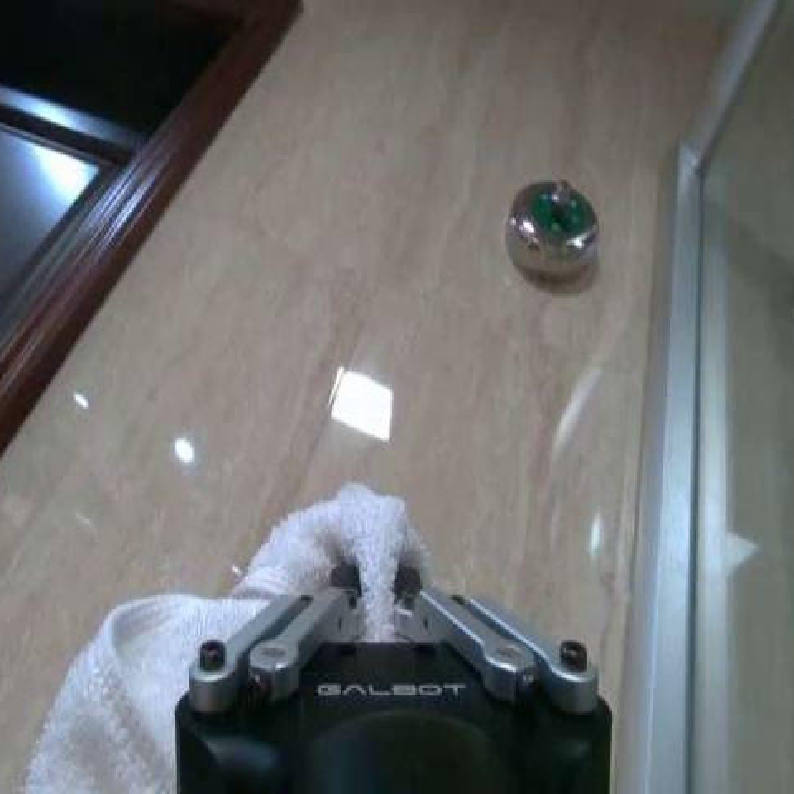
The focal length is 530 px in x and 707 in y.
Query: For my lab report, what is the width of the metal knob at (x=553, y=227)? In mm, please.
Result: 89
